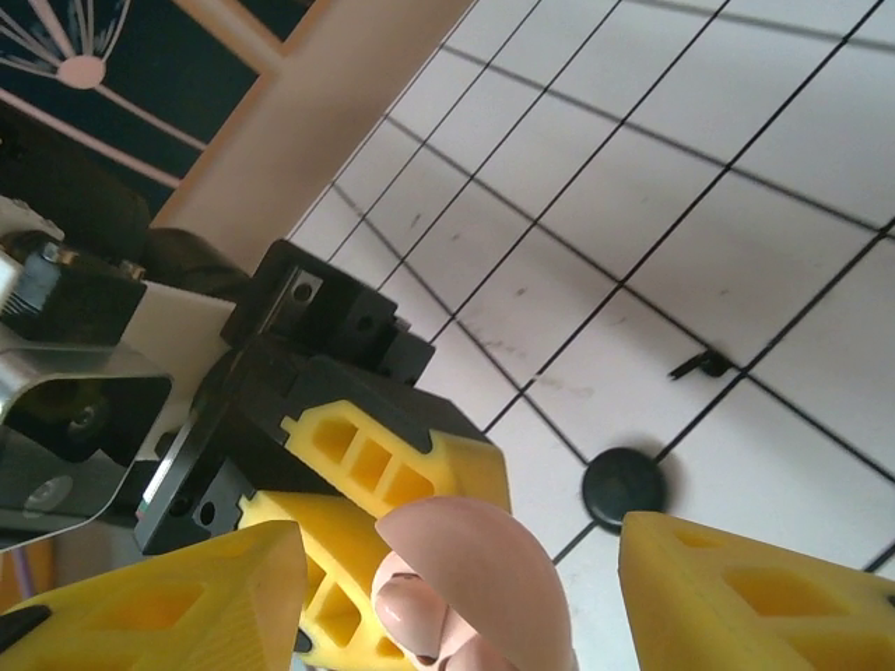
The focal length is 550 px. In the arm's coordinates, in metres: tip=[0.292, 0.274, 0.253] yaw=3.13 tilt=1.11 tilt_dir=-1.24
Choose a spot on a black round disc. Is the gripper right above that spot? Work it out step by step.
Black round disc: pixel (624, 484)
Spot straight below the gripper: (486, 552)
Error right in the image ≈ -0.038 m, ignoring height (the point only appears right of the landing spot because of the viewpoint)
Error up in the image ≈ 0.070 m
Image right, in the arm's axes = (cos(yaw), sin(yaw)) = (cos(3.13), sin(3.13)) = (-1.000, 0.012)
Image up, in the arm's axes = (-sin(yaw), cos(yaw)) = (-0.012, -1.000)
Move = error right * image right + error up * image up = -0.038 * (-1.000, 0.012) + 0.070 * (-0.012, -1.000) = (0.037, -0.070) m
Target = tip + move = (0.292, 0.274) + (0.037, -0.070) = (0.329, 0.204) m
Distance to move = sqrt(0.037^2 + (-0.070)^2) = 0.079 m
Lined up (within 0.02 m)? 0.079 >= 0.02, so no
